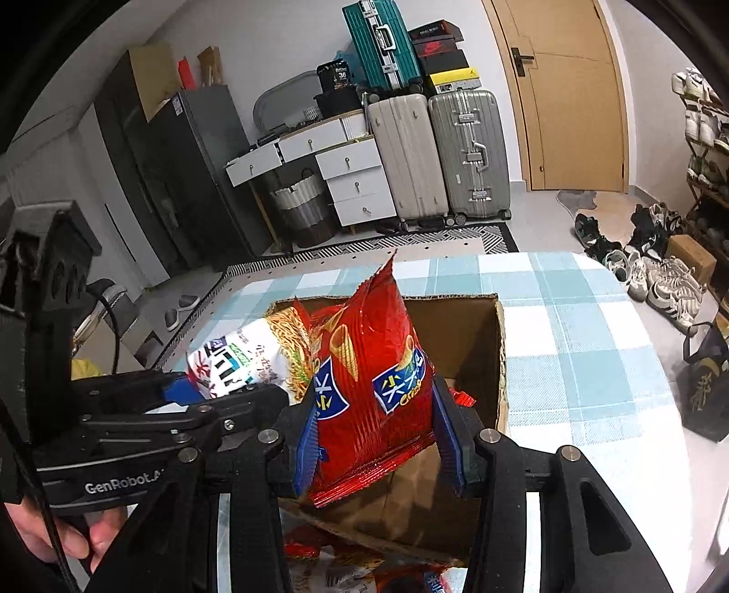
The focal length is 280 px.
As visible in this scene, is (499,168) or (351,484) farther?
(499,168)

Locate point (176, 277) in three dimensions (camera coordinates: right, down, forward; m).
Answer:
(-2.100, -0.407, 2.360)

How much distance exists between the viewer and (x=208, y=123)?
4.309 feet

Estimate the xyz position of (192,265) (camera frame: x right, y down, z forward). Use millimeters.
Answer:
(-1717, -471, 2162)

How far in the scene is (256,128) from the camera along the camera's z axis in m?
1.64

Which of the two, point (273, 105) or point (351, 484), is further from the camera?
point (273, 105)

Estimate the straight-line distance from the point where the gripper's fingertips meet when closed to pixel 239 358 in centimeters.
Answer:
7.9

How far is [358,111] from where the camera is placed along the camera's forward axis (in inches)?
46.79

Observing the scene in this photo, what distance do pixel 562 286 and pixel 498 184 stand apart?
1226 mm

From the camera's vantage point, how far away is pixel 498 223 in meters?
1.39

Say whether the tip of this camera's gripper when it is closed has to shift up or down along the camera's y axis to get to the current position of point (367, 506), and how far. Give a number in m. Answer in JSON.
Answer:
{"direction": "down", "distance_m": 0.104}

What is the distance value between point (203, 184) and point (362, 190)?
1.14 m

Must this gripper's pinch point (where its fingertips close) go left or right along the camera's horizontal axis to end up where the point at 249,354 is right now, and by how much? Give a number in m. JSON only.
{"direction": "left", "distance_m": 0.072}

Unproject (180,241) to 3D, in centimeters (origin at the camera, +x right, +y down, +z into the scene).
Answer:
(-176.4, -67.0, 198.7)

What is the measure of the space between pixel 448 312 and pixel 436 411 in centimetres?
9.1

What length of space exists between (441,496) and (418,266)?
322 mm

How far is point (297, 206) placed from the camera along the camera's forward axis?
1590mm

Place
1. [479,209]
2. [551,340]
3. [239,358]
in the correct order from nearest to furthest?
[239,358]
[551,340]
[479,209]

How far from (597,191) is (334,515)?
238.9 centimetres

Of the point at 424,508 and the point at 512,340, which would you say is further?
the point at 512,340

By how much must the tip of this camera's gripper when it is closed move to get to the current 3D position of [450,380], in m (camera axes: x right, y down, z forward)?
(0.059, 0.016, 0.093)

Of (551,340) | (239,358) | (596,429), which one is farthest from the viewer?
(551,340)

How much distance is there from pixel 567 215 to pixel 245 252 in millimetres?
2170

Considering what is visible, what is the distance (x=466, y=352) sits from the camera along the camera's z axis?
0.637 ft

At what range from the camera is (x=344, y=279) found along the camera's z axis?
0.44 meters

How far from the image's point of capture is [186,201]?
1.65m

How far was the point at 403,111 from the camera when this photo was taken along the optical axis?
3.633ft
